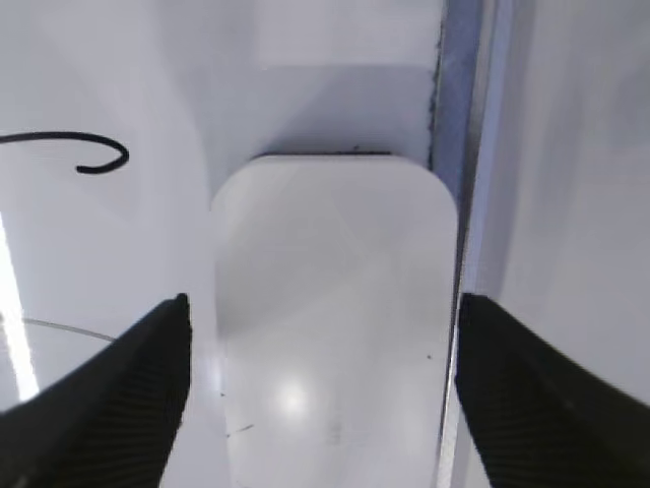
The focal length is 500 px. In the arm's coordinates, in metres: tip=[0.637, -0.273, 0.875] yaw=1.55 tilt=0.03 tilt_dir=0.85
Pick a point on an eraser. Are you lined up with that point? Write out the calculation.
Eraser: pixel (335, 225)
Spot straight below the gripper: (321, 309)
Gap right in the picture ≈ 0.004 m
Gap up in the picture ≈ 0.022 m
Picture right, in the arm's axes = (cos(yaw), sin(yaw)) = (cos(1.55), sin(1.55)) = (0.021, 1.000)
Picture up, in the arm's axes = (-sin(yaw), cos(yaw)) = (-1.000, 0.021)
Move = gap right × picture right + gap up × picture up = 0.004 × (0.021, 1.000) + 0.022 × (-1.000, 0.021) = (-0.022, 0.004) m
Goal = tip + move = (0.637, -0.273) + (-0.022, 0.004) = (0.615, -0.269) m
Length of the move = √((-0.022)² + 0.004²) = 0.022 m
Lined up (within 0.02 m)? 0.022 ≥ 0.02, so no
